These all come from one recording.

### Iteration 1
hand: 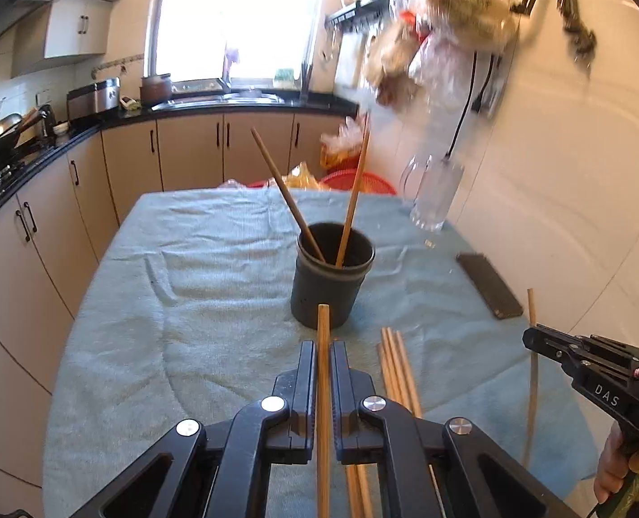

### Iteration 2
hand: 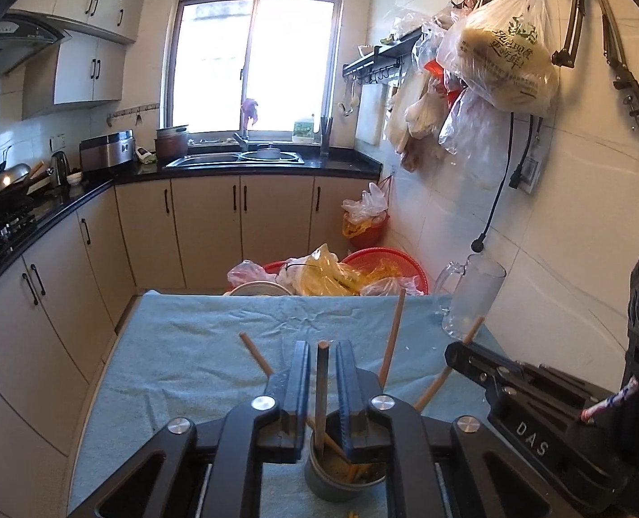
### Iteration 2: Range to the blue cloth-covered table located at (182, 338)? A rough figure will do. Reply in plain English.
The blue cloth-covered table located at (182, 338) sits about 0.40 m away.

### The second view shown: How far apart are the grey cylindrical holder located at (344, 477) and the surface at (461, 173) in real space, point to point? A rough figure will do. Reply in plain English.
Somewhere around 0.82 m.

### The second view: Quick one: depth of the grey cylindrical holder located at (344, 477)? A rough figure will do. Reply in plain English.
Estimated at 0.18 m.

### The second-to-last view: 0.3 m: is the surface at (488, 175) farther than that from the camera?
Yes

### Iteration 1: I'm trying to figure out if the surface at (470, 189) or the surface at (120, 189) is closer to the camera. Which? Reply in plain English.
I'd say the surface at (470, 189).

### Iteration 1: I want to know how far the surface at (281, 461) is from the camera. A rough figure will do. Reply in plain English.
Roughly 0.06 m from the viewpoint.

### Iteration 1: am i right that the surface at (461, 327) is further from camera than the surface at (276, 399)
Yes

